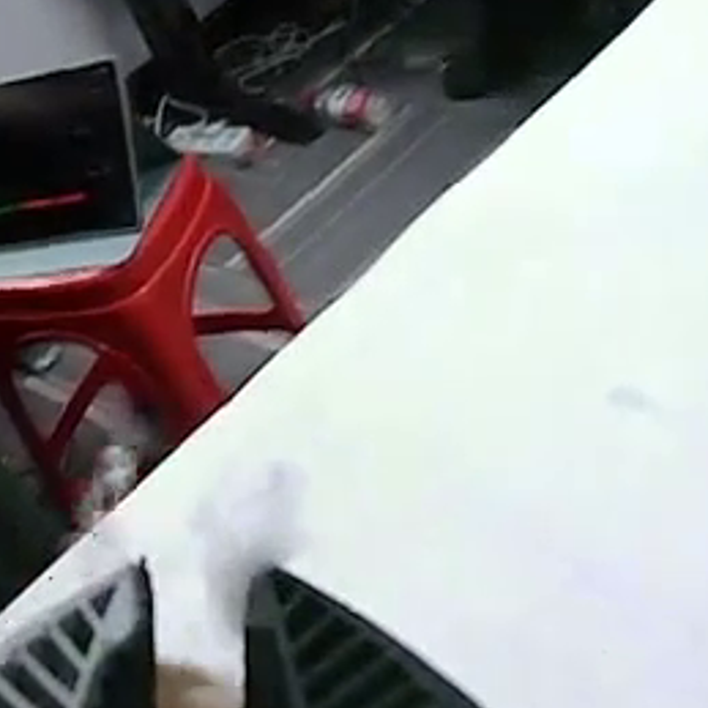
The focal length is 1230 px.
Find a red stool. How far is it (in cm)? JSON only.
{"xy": [129, 315], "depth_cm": 129.9}
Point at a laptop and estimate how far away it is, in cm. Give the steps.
Pixel: (34, 154)
Edges: (15, 82), (41, 274)
Apparent size = √((41 − 15)² + (274 − 82)²) = 194 px
Real size ≈ 20.8 cm
Depth = focal length × real size / apparent size = 1230 × 20.8 / 194 = 131.9 cm
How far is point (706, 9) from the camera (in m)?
0.680
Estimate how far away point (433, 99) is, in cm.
216.9
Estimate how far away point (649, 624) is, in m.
0.409
